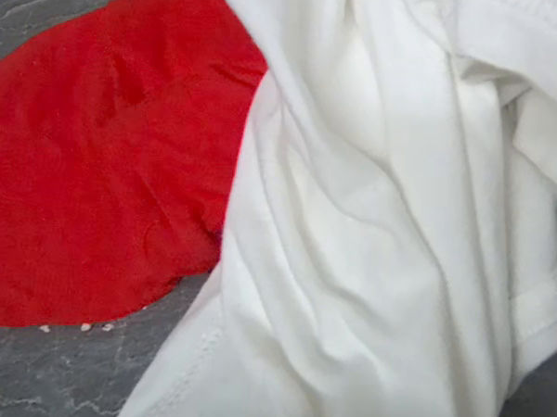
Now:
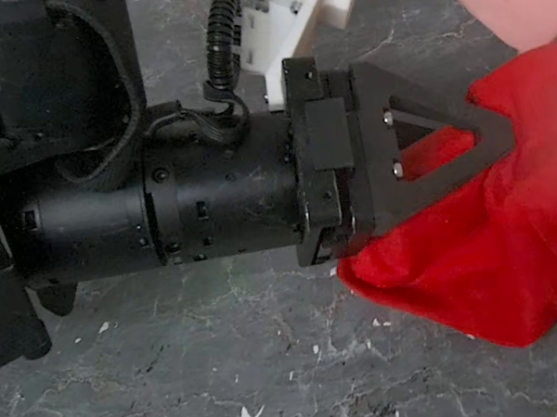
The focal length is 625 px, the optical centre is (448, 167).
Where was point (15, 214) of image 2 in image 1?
out of view
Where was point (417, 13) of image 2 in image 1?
out of view
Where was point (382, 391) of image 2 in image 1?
out of view
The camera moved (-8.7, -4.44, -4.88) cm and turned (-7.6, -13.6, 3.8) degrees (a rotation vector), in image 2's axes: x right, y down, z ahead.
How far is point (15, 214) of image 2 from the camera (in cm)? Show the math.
Match in image 1: out of view, so can't triangulate
Depth ≈ 21.1 cm
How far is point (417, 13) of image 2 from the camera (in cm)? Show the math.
Match in image 1: out of view, so can't triangulate
Depth ≈ 40.3 cm
